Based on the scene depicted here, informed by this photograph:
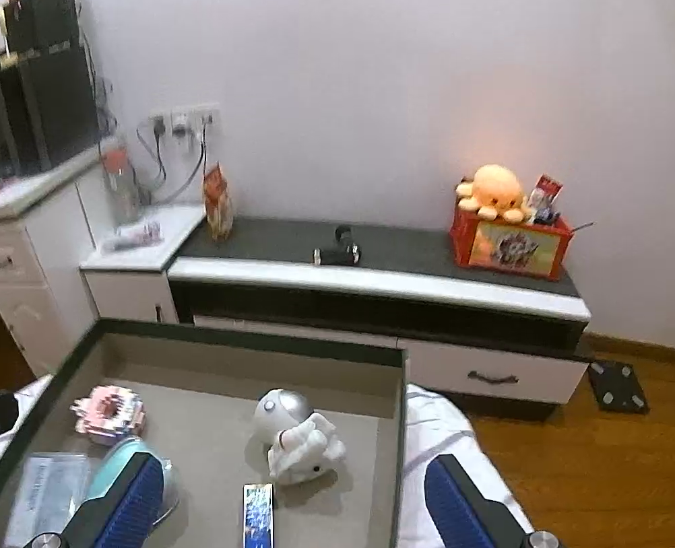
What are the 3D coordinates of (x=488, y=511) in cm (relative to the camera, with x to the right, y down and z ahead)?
(3.6, 5.1, 7.8)

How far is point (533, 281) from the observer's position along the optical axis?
1107 mm

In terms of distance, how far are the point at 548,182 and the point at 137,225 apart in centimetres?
131.2

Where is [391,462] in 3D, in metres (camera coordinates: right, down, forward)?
(0.042, 0.138, 0.284)

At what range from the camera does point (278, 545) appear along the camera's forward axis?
22.6 cm

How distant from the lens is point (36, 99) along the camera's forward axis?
867mm

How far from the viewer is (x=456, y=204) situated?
1235mm

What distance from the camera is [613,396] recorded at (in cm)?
123.7

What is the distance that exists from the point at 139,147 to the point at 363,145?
2.420 feet

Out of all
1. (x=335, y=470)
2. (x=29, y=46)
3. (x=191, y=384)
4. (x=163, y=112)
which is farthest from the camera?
(x=163, y=112)

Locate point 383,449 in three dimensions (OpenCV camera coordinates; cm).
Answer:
(3.7, 13.2, 29.6)

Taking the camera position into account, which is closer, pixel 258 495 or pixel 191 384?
pixel 258 495

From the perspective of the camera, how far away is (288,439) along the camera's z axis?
248mm

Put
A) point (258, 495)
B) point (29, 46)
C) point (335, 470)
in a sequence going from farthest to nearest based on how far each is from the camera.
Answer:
point (29, 46), point (335, 470), point (258, 495)

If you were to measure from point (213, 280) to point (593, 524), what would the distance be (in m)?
1.265

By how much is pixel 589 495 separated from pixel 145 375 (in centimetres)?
121.2

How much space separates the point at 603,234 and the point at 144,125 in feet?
5.193

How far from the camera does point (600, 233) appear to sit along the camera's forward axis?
48.96 inches

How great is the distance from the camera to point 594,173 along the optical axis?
114.3 centimetres

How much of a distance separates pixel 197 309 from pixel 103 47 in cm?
95.4

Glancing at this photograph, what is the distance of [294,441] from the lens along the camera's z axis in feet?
0.813

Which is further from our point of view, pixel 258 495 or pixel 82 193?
pixel 82 193

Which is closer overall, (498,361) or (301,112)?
(498,361)
